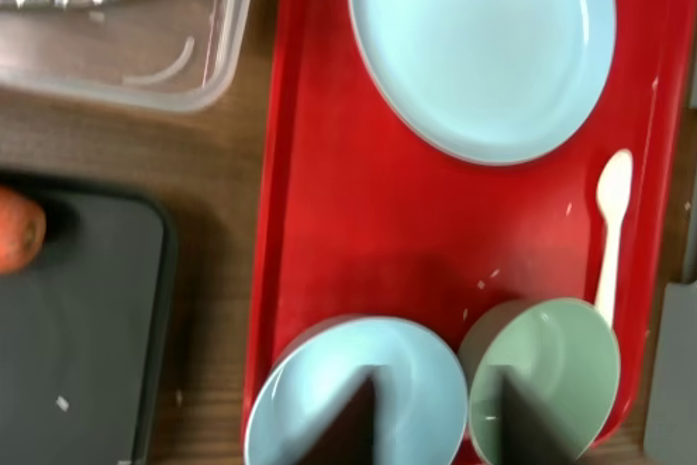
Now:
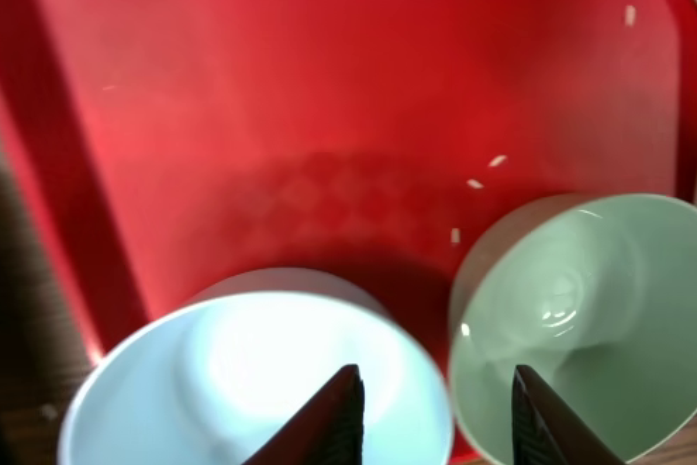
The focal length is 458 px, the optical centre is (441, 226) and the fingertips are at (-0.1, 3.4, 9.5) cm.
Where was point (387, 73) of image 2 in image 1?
[448, 216]
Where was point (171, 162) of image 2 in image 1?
[325, 241]
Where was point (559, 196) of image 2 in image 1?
[525, 299]
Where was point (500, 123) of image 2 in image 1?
[498, 252]
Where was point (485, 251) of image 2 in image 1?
[488, 323]
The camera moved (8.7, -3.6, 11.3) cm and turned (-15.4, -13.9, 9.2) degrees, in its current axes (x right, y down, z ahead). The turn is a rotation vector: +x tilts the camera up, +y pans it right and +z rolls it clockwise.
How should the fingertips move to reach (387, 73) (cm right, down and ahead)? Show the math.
Match in image 1: (448, 216)
Lens distortion: small
Without the rotation = (448, 216) rotated by (15.4, 13.9, -9.2) degrees = (553, 76)
Shift in x = 553 - 387 = 166 px
Pixels from centre = 553 - 441 = 112 px
Depth = (focal length * move right - pixels from centre * move ahead) / shift = (458 * 8.7 - 112 * 11.3) / 166 = (3984.6 - 1265.6) / 166 = 2719 / 166 = 16.4 cm
Right of the camera = (x - centre x) * depth / focal length = (387 - 441) * 16.4 / 458 = -1.9 cm
Down from the camera = (y - centre y) * depth / focal length = (73 - 226) * 16.4 / 458 = -5.5 cm
Offset = (right, down, depth) - fingertips = (-1.9, -5.5, 16.4) - (-0.1, 3.4, 9.5) = (-1.8, -8.9, 6.9) cm
Would the fingertips close on that exact spot? no
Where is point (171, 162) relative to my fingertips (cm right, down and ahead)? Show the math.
Match in image 1: (325, 241)
Lens distortion: small
Without the rotation = (325, 241) rotated by (15.4, 13.9, -9.2) degrees = (431, 127)
Shift in x = 431 - 171 = 260 px
Pixels from centre = 431 - 441 = -10 px
Depth = (focal length * move right - pixels from centre * move ahead) / shift = (458 * 8.7 - (-10) * 11.3) / 260 = (3984.6 - (-113)) / 260 = 4097.6 / 260 = 15.8 cm
Right of the camera = (x - centre x) * depth / focal length = (171 - 441) * 15.8 / 458 = -9.3 cm
Down from the camera = (y - centre y) * depth / focal length = (162 - 226) * 15.8 / 458 = -2.2 cm
Offset = (right, down, depth) - fingertips = (-9.3, -2.2, 15.8) - (-0.1, 3.4, 9.5) = (-9.2, -5.6, 6.3) cm
Would the fingertips close on that exact spot? no
